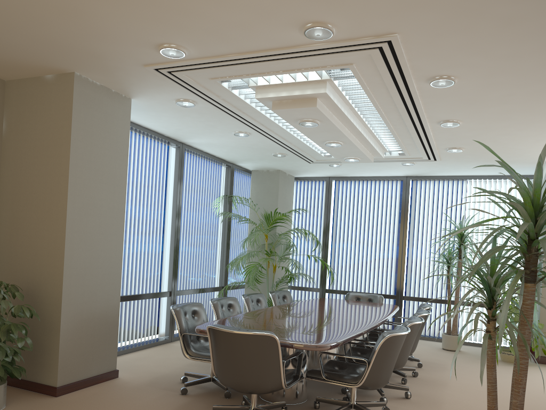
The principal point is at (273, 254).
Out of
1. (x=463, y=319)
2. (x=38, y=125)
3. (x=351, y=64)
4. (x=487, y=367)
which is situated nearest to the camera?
(x=487, y=367)

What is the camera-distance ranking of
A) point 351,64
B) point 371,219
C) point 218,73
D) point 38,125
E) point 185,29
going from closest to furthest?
point 185,29 → point 351,64 → point 218,73 → point 38,125 → point 371,219

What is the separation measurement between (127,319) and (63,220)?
231cm

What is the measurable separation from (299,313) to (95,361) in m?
2.33

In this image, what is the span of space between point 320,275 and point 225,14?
681cm

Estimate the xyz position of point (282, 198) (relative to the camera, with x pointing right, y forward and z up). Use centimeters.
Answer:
(18, 918, 111)

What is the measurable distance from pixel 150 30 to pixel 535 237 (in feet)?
9.65

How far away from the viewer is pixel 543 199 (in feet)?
6.27

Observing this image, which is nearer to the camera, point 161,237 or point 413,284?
point 161,237

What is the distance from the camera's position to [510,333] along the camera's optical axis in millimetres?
1996

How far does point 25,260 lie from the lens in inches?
181

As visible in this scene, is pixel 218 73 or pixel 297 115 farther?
pixel 297 115

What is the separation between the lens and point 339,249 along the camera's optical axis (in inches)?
375

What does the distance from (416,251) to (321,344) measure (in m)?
5.67

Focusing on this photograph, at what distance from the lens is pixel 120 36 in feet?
11.7

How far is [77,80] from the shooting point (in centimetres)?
442

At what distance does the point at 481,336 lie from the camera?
8.42m

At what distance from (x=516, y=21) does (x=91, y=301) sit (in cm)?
429

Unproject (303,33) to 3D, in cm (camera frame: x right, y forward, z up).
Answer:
(21, 331, 156)

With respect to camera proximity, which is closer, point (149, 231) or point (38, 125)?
point (38, 125)

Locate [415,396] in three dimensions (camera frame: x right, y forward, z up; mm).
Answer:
(1537, 5087, -1533)

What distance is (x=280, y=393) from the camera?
458 centimetres

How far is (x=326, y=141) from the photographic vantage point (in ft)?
18.8
